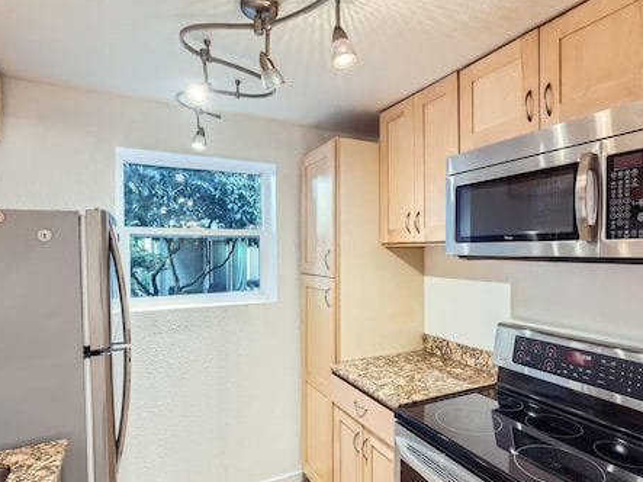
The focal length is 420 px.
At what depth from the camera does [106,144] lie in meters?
2.15

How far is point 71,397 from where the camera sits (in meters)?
1.40

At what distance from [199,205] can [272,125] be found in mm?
636

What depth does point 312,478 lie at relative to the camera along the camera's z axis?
96.6 inches

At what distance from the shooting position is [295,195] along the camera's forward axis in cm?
259

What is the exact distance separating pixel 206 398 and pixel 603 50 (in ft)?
7.71

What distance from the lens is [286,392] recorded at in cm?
256

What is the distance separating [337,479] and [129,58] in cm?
215

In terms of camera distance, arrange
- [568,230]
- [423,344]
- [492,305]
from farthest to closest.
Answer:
[423,344] > [492,305] > [568,230]

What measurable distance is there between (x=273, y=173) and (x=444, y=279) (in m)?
1.19

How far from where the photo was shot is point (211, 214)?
2502mm

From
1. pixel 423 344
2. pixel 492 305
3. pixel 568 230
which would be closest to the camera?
pixel 568 230

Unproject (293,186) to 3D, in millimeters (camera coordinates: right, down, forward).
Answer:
(-162, -332, 2587)

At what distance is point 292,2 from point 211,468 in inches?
92.0

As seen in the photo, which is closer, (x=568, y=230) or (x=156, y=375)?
(x=568, y=230)

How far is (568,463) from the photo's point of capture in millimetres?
1166

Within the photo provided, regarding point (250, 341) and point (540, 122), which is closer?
point (540, 122)

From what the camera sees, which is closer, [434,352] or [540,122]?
[540,122]

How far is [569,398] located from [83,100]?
8.18 ft

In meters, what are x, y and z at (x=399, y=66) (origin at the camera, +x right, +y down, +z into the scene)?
(0.33, -0.72, 1.74)

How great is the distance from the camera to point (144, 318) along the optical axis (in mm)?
2211

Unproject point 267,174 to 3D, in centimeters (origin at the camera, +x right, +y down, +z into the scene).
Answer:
(-32, -40, 259)

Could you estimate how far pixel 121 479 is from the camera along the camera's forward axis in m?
2.17
